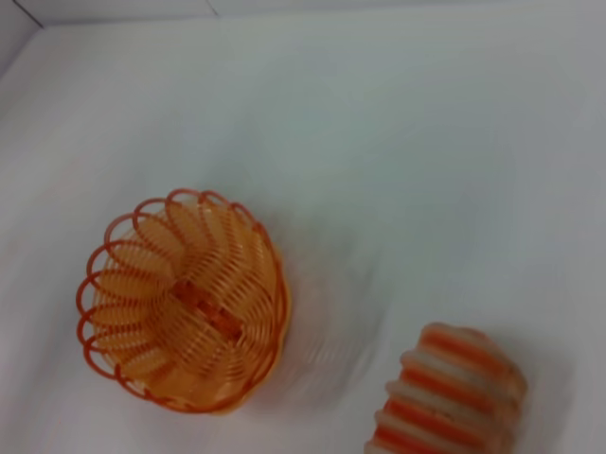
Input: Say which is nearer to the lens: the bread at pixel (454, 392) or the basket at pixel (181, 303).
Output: It's the bread.
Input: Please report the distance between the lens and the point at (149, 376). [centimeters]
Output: I'd estimate 35.3 centimeters.
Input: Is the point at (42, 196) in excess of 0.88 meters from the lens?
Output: No
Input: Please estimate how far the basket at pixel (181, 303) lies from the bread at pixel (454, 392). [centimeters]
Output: It comes to 21.0 centimeters.
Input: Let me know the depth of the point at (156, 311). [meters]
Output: Roughly 0.404 meters.
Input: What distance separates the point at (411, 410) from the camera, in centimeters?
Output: It's about 26.0 centimeters away.
